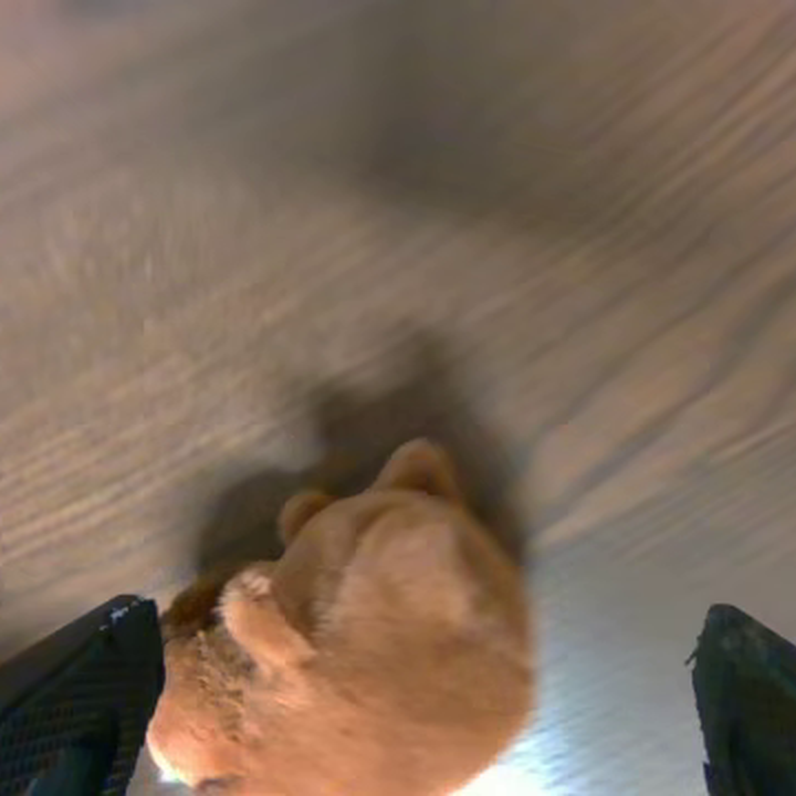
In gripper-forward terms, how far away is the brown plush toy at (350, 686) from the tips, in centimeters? about 5.8 centimeters
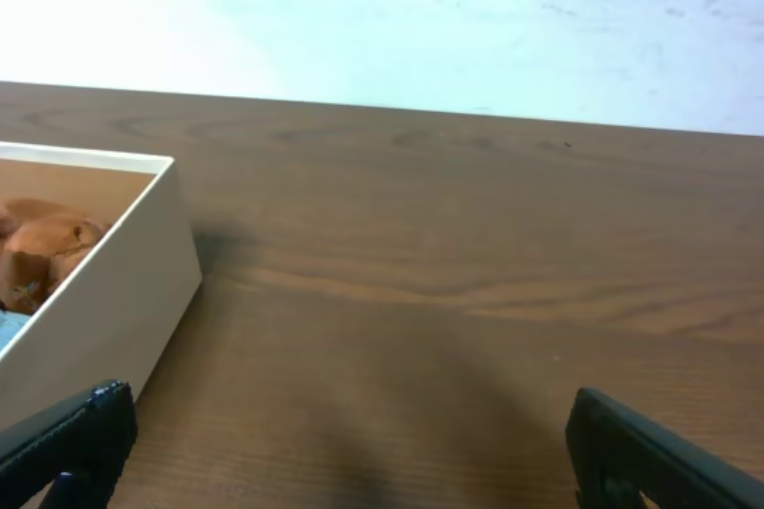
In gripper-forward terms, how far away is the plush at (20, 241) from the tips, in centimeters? about 15.0 centimeters
